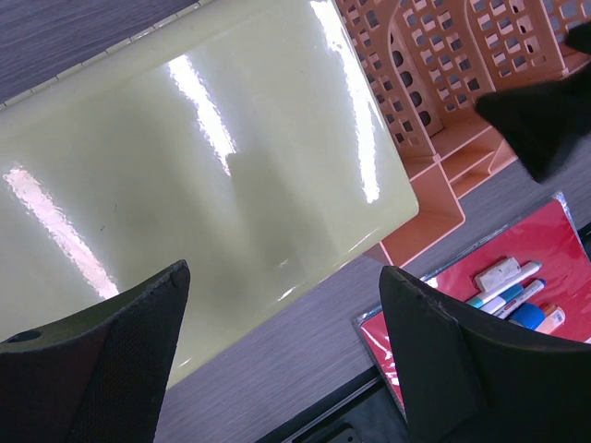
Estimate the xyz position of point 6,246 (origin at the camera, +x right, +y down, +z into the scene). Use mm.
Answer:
(-118, 10, 146)

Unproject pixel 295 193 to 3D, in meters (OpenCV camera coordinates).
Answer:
(0.000, -0.015, 0.181)

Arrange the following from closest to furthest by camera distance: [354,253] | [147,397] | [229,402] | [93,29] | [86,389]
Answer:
[86,389] < [147,397] < [354,253] < [93,29] < [229,402]

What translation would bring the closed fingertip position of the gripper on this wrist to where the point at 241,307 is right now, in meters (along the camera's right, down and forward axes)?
(-0.024, 0.024, 0.034)

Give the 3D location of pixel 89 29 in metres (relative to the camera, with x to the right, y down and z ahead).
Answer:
(-0.179, -0.168, 0.309)

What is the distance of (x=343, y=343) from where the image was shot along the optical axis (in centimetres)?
40.9

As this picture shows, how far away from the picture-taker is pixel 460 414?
0.266 feet

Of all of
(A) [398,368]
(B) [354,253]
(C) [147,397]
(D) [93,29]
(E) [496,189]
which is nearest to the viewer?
(C) [147,397]

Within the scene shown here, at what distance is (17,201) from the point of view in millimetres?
143

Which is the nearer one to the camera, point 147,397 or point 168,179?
point 147,397

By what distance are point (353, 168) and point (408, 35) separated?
262mm

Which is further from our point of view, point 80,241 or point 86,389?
point 80,241

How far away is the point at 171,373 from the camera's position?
18.0 centimetres

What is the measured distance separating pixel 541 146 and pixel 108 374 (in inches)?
10.23

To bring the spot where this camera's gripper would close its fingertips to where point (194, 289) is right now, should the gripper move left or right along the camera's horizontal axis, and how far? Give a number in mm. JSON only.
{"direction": "left", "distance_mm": 46}

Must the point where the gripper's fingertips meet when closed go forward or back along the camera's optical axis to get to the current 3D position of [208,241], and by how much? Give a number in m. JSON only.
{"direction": "forward", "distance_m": 0.022}

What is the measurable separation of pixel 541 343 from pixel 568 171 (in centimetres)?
51.0

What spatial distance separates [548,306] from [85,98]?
518mm

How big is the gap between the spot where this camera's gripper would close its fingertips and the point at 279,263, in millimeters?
37

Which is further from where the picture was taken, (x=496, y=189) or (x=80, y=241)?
(x=496, y=189)

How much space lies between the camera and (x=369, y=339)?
0.41 meters

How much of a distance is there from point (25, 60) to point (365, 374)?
0.46 meters

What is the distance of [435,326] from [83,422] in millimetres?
83

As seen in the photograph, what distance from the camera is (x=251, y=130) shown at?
0.17m

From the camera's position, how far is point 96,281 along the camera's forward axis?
15.9 cm

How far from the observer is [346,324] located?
407 millimetres

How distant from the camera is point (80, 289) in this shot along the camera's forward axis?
158 mm
